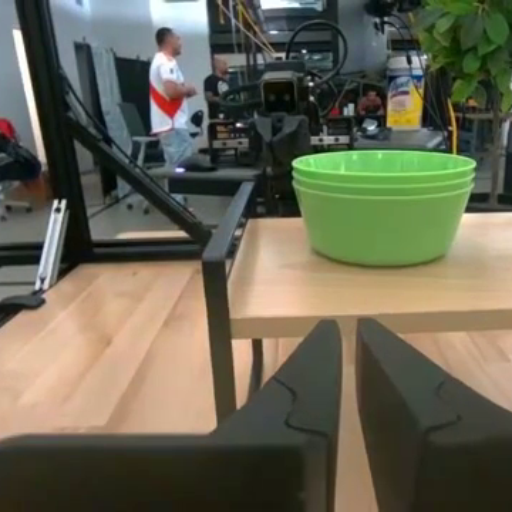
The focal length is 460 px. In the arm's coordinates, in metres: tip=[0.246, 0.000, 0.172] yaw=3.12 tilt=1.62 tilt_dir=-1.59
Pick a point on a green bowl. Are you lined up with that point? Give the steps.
Green bowl: pixel (373, 232)
Going straight down, the gripper lands: below the image
Gap right in the image ≈ 0.028 m
Gap up in the image ≈ 0.165 m
Image right, in the arm's axes = (cos(yaw), sin(yaw)) = (cos(3.12), sin(3.12)) = (-1.000, 0.022)
Image up, in the arm's axes = (-sin(yaw), cos(yaw)) = (-0.022, -1.000)
Move = gap right · image right + gap up · image up = 0.028 · (-1.000, 0.022) + 0.165 · (-0.022, -1.000) = (-0.032, -0.164) m
Goal = tip + move = (0.246, 0.000) + (-0.032, -0.164) = (0.214, -0.164) m
Length of the move = √((-0.032)² + (-0.164)²) = 0.167 m
Lined up (within 0.02 m)? 0.167 ≥ 0.02, so no
